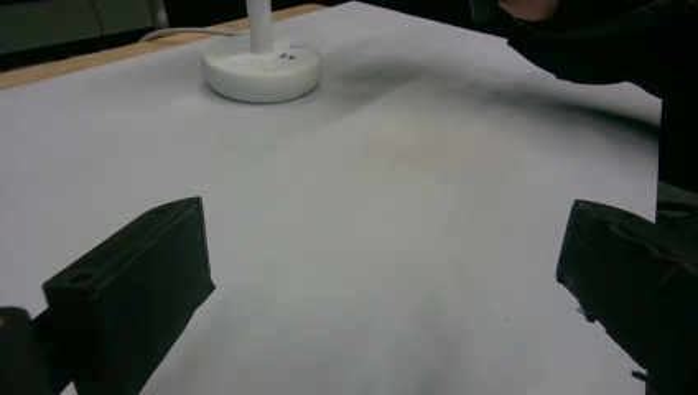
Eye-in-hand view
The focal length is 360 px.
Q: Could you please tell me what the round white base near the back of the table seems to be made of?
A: It seems to be made of smooth plastic.
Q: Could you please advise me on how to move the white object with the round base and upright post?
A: Please grip it gently by its post or base, keep it upright, and take care not to pull on any cable.
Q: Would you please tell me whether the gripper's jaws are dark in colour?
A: Yes, both of the gripper's jaws are dark.
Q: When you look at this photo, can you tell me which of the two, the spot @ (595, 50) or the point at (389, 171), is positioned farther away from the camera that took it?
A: The spot @ (595, 50) is farther.
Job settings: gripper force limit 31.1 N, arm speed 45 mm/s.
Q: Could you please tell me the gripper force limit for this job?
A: The gripper force limit is 31.1 N.
